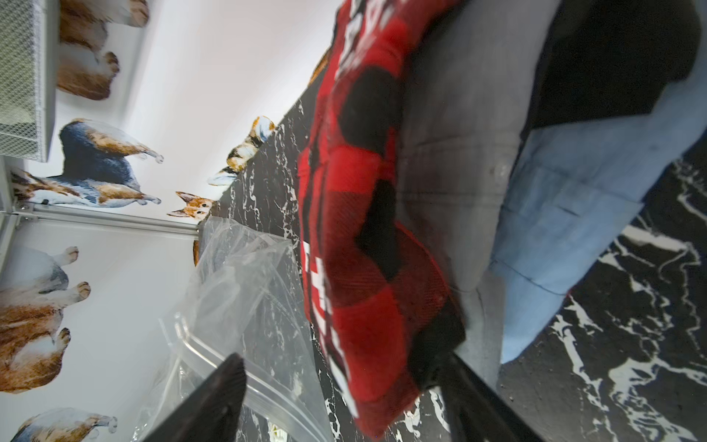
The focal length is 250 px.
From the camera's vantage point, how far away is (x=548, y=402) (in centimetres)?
19.1

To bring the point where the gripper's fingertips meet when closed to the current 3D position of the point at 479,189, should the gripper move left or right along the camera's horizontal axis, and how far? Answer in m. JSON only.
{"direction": "right", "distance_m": 0.060}

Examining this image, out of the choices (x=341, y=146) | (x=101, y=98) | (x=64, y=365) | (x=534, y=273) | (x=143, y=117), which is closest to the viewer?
(x=341, y=146)

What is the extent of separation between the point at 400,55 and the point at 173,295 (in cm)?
92.8

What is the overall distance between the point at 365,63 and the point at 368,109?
0.046 feet

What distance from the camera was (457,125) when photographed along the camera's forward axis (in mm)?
115

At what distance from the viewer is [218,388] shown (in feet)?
0.298

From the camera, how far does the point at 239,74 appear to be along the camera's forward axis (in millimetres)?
479

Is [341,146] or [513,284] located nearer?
[341,146]

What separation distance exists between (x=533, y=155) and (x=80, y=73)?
652 millimetres

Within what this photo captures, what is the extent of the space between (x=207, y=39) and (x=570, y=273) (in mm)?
553

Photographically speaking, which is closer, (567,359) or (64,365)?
(567,359)

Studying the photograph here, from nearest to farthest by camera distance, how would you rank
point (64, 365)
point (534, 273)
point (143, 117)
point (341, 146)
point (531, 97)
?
point (341, 146)
point (531, 97)
point (534, 273)
point (143, 117)
point (64, 365)

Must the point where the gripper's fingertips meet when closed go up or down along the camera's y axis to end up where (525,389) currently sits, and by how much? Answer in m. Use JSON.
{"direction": "down", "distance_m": 0.075}

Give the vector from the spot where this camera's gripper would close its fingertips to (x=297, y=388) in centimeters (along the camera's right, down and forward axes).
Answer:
(-7.0, 18.2, 28.0)

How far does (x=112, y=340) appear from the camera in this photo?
0.651 m

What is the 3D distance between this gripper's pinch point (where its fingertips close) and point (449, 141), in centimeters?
10.3

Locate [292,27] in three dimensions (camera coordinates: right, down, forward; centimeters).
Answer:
(-8.7, -31.7, 42.7)

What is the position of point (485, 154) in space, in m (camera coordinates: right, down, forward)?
(0.061, -0.028, 0.106)

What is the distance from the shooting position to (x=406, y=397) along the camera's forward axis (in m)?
0.099

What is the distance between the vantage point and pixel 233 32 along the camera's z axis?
415 millimetres

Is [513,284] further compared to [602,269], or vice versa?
[602,269]

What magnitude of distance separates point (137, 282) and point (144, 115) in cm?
47.6

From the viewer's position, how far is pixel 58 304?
61.1 cm

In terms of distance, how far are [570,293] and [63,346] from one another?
3.154ft

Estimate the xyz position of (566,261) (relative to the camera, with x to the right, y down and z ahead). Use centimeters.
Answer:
(12.8, 2.0, 14.1)

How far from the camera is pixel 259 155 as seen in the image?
60.7 cm
